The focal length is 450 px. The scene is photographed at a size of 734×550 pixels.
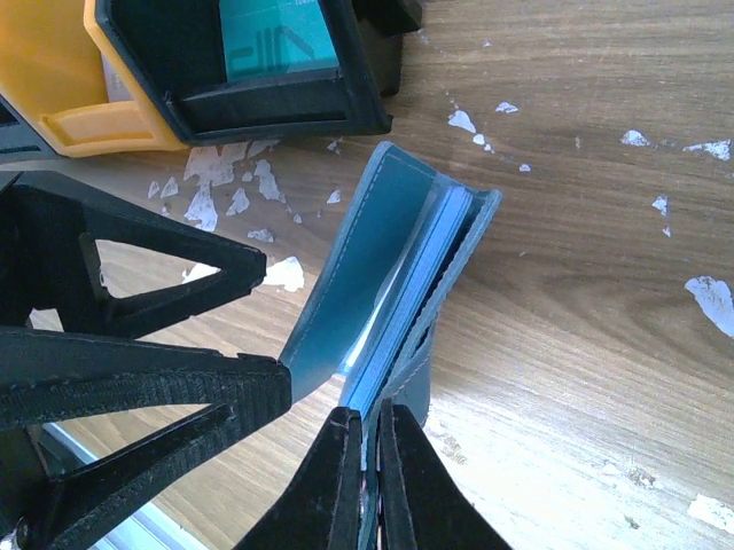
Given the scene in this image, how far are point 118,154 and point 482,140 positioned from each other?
0.26m

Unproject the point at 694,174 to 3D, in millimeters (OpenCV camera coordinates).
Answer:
(111, -35, 152)

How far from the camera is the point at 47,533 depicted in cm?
10.0

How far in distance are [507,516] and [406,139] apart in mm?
166

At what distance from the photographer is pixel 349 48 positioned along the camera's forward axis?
0.511 feet

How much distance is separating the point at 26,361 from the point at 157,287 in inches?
8.66

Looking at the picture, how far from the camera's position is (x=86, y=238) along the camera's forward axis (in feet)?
0.49

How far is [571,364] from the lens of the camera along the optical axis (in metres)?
0.17

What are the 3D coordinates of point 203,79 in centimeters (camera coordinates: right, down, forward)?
(-8.7, -10.4, 23.4)

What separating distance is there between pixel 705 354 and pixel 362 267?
119 millimetres

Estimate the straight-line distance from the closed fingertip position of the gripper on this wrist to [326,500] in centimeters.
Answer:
3.8

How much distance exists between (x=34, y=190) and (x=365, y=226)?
0.10 meters

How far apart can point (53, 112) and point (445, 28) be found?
9.75 inches

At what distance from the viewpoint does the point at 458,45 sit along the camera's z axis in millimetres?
194

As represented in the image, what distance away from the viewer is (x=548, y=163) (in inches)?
6.89

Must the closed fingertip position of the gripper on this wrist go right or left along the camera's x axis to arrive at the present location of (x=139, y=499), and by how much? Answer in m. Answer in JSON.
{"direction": "left", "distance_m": 0.056}

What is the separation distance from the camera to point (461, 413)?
0.19m

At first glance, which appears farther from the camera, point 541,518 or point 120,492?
point 541,518

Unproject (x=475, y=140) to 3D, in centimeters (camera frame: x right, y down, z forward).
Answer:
(4.5, -5.8, 18.9)

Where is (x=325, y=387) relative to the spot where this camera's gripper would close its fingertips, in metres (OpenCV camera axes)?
(-0.022, 0.022, 0.128)

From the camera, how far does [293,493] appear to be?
60 mm

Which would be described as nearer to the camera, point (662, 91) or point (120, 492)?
point (120, 492)

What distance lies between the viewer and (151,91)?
21.1cm

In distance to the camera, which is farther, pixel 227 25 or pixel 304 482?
pixel 227 25

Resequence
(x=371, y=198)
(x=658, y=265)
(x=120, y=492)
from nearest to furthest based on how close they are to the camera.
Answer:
1. (x=120, y=492)
2. (x=371, y=198)
3. (x=658, y=265)

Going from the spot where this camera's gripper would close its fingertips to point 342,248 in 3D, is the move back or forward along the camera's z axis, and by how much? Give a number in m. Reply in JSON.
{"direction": "forward", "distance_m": 0.037}

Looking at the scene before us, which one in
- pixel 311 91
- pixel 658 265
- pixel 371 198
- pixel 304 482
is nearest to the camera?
pixel 304 482
